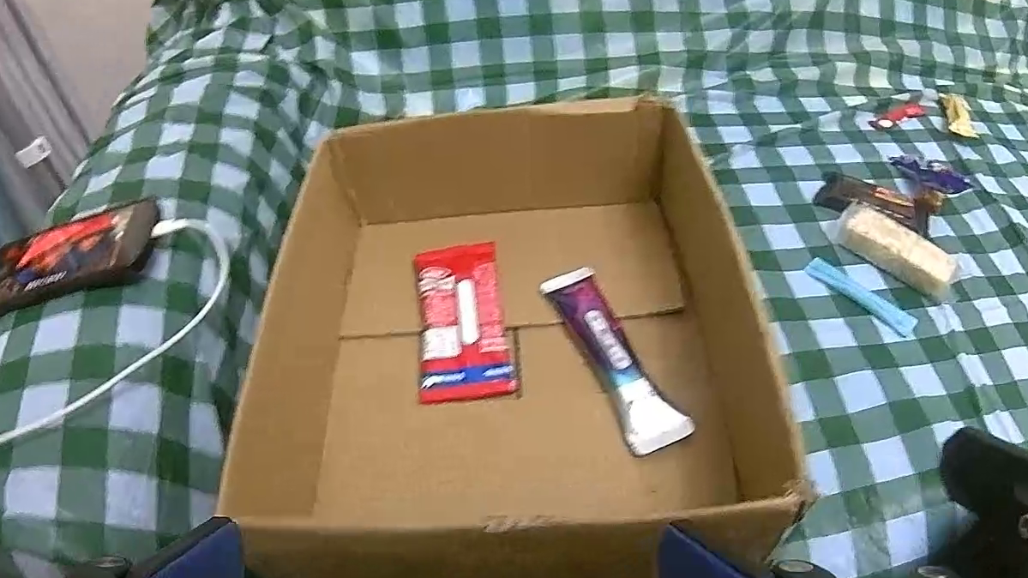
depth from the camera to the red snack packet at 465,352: 17.1 inches
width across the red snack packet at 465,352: 2.2 inches
